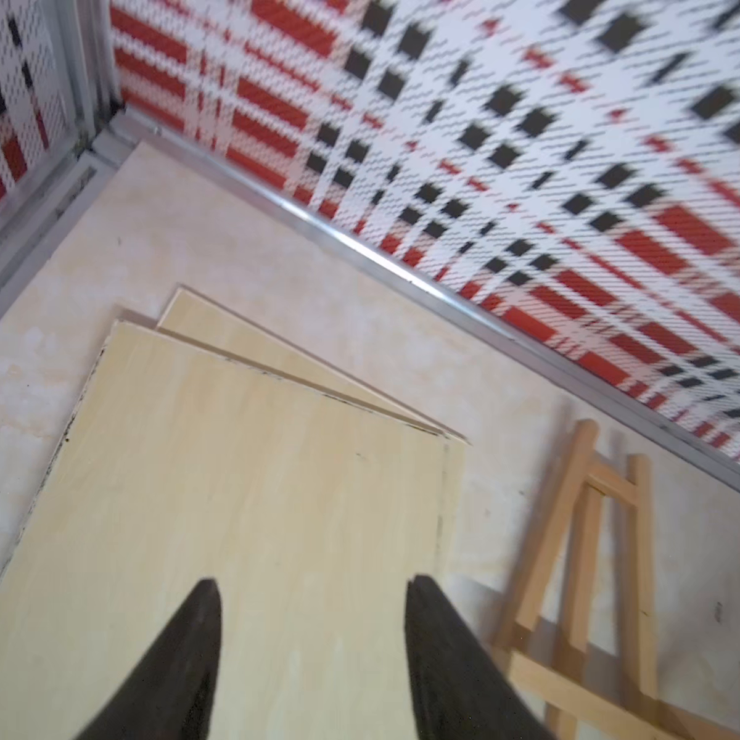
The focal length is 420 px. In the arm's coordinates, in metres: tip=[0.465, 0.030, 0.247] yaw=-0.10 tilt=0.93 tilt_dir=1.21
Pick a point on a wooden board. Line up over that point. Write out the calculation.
Wooden board: pixel (232, 476)
Going straight down, the gripper lands at: (203, 575)
Error right in the picture: about 0.015 m
Error up in the picture: about 0.064 m
Picture right, in the arm's axes = (cos(yaw), sin(yaw)) = (cos(-0.10), sin(-0.10)) = (0.995, -0.100)
Picture up, in the arm's axes = (-sin(yaw), cos(yaw)) = (0.100, 0.995)
Move = error right * picture right + error up * picture up = 0.015 * (0.995, -0.100) + 0.064 * (0.100, 0.995) = (0.021, 0.062) m
Goal = tip + move = (0.465, 0.030) + (0.021, 0.062) = (0.486, 0.092) m
Length of the move = sqrt(0.021^2 + 0.062^2) = 0.065 m
Lined up before moving (within 0.02 m)? 0.065 >= 0.02, so no
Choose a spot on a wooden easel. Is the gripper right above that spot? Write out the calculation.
Wooden easel: pixel (585, 481)
Going straight down, the gripper lands at: (203, 575)
Error right in the picture: about 0.370 m
Error up in the picture: about 0.077 m
Picture right, in the arm's axes = (cos(yaw), sin(yaw)) = (cos(-0.10), sin(-0.10)) = (0.995, -0.100)
Picture up, in the arm's axes = (-sin(yaw), cos(yaw)) = (0.100, 0.995)
Move = error right * picture right + error up * picture up = 0.370 * (0.995, -0.100) + 0.077 * (0.100, 0.995) = (0.376, 0.040) m
Goal = tip + move = (0.465, 0.030) + (0.376, 0.040) = (0.841, 0.070) m
Length of the move = sqrt(0.376^2 + 0.040^2) = 0.378 m
Lined up (within 0.02 m)? 0.378 >= 0.02, so no
